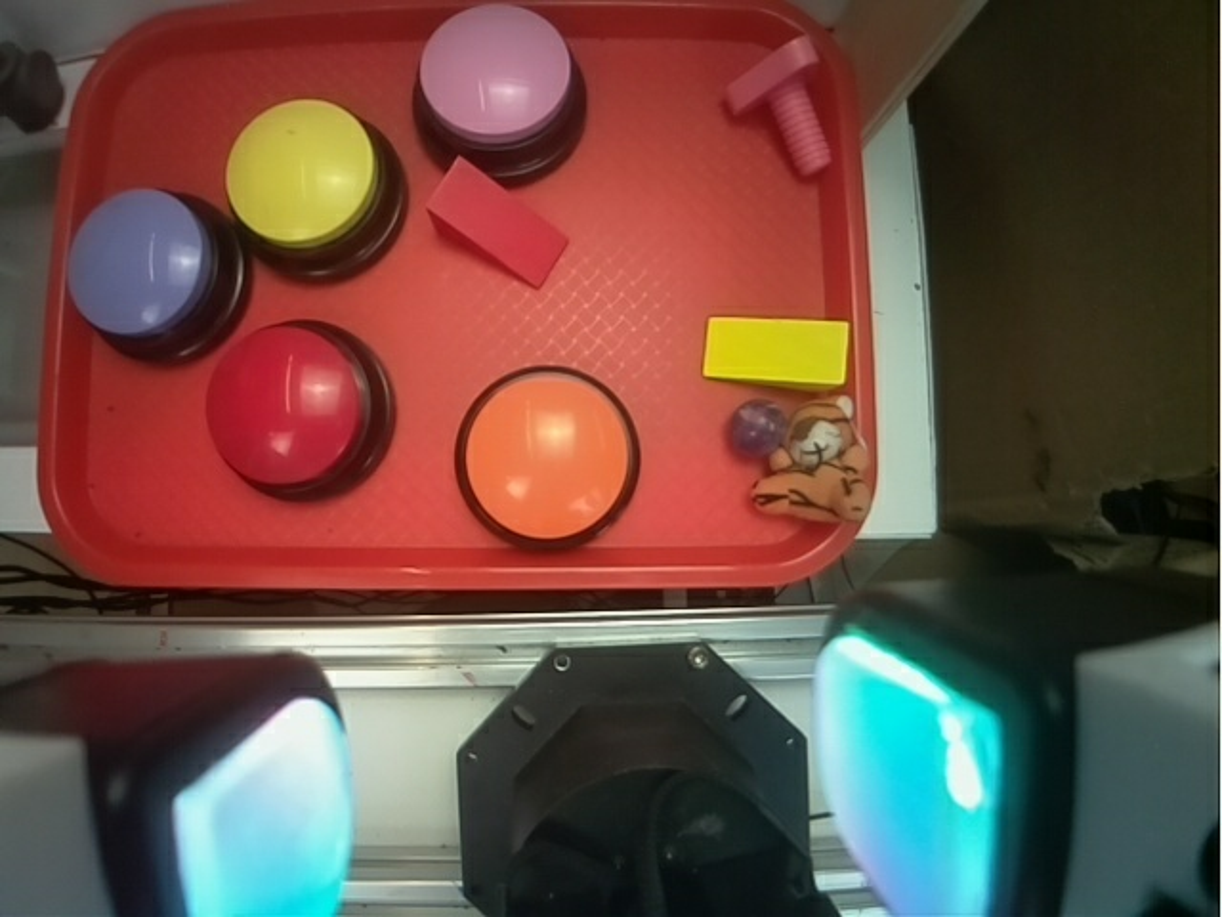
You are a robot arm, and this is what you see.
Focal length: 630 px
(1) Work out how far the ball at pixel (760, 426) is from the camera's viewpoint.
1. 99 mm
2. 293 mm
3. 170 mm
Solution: 2
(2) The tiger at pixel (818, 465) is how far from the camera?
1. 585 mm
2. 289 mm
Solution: 2
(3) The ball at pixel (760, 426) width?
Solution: 26 mm
